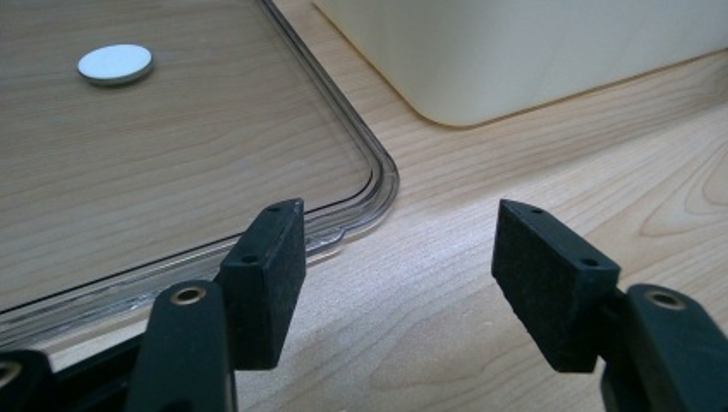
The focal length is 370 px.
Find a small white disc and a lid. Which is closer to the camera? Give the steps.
Small white disc: at (114, 64), depth ~ 19.7 cm
Lid: at (148, 163), depth ~ 16.1 cm
Comparison: 16.1 < 19.7
Answer: lid
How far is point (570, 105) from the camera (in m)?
0.212
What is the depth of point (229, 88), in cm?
20.0
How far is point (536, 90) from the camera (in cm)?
18.9
